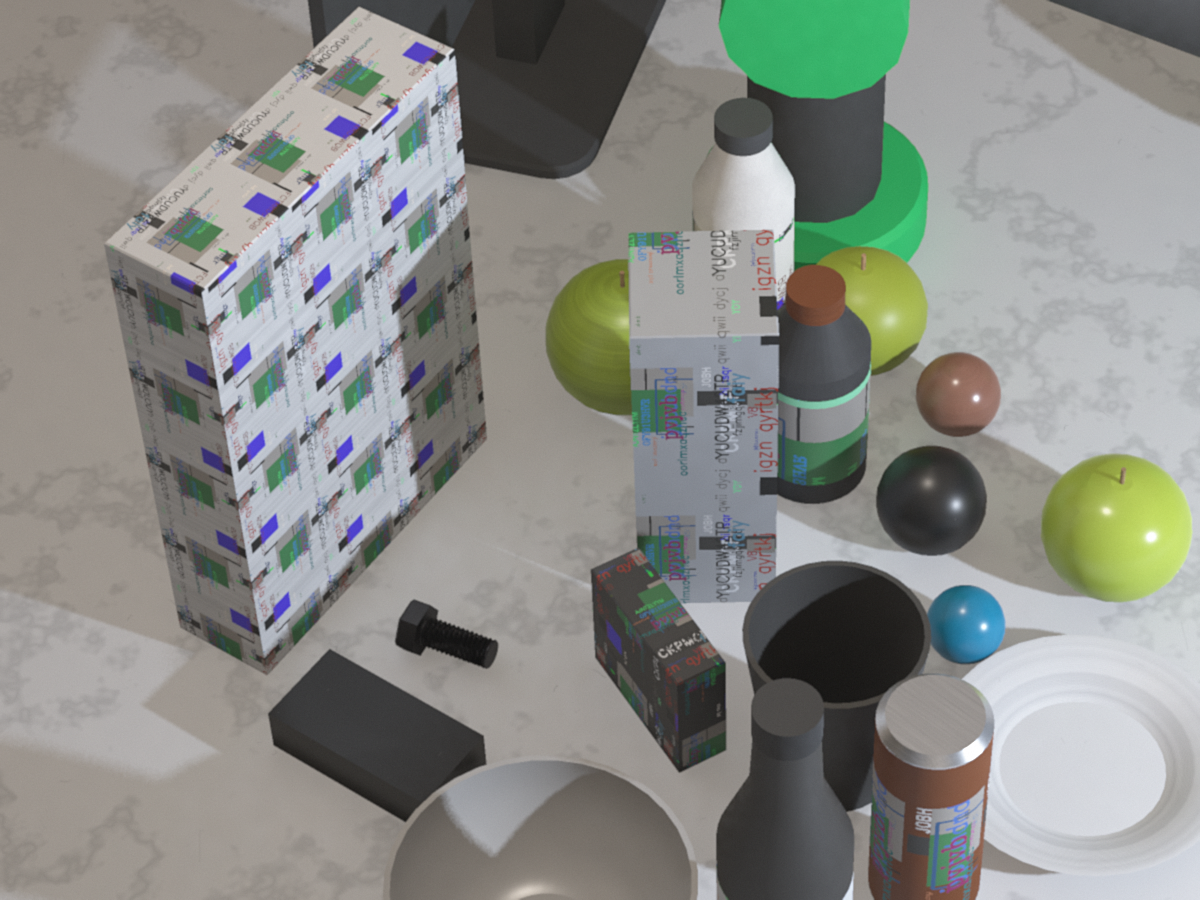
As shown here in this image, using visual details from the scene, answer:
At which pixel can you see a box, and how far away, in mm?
[659, 659], 1626 mm

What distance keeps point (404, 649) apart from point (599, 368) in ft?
0.599

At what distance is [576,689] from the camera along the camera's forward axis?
170.6 centimetres

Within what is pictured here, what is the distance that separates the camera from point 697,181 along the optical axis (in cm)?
177.3

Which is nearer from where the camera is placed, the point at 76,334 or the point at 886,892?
the point at 886,892

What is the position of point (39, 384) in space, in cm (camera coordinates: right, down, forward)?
(-30.5, -3.6, 185.5)

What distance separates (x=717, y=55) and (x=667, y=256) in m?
0.415

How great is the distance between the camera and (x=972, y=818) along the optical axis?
1548 mm

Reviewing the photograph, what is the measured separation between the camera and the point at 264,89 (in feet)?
6.584

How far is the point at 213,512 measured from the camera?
1.637 meters

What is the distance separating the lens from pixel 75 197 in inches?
76.82

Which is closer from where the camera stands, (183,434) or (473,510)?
(183,434)

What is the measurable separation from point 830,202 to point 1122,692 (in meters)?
0.336

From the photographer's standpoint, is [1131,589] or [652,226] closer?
[1131,589]

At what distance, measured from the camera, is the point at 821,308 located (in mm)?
1691

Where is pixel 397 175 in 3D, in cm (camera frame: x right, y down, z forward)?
(-9.6, -13.0, 161.5)

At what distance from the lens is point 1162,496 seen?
1692 millimetres

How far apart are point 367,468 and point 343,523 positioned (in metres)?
0.030
